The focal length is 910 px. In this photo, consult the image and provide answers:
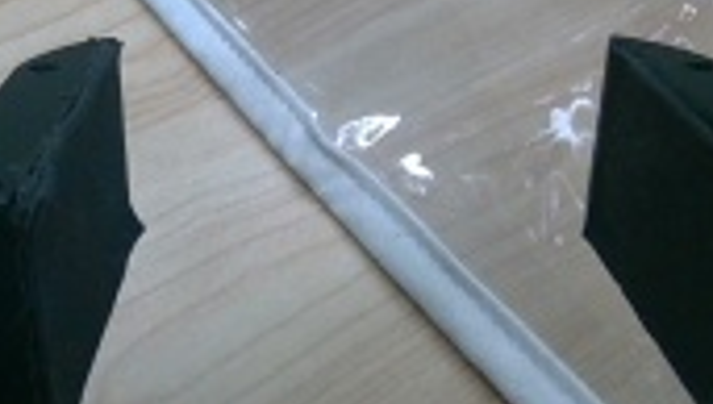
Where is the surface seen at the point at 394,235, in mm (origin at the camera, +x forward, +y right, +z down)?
(171, 7, 6)

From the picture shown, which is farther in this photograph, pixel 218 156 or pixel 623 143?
pixel 218 156

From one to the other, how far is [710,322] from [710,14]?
15.3cm

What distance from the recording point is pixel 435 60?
20.2cm

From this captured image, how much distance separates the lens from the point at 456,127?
0.630 feet

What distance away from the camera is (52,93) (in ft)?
0.305

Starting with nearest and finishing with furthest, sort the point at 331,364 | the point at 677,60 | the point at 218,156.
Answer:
the point at 677,60, the point at 331,364, the point at 218,156

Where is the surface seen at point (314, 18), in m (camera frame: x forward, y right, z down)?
(0.204, -0.010, -0.042)

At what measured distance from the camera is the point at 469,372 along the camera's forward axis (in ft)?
0.532

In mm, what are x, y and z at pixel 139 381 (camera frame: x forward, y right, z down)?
(153, -37, 30)

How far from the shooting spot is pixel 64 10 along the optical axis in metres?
0.196

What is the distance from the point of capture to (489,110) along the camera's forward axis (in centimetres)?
19.6

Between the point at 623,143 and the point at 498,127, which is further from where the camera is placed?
the point at 498,127

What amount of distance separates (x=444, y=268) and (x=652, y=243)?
0.070m

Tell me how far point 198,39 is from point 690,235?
0.127 meters

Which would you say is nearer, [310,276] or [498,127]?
[310,276]

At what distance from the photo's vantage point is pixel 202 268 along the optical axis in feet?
0.545

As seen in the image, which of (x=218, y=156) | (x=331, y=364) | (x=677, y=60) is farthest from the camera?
(x=218, y=156)

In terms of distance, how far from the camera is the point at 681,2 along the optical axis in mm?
223

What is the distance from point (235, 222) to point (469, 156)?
2.00 inches

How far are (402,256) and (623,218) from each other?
0.067 m

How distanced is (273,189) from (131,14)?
0.184ft

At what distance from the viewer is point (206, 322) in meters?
0.161
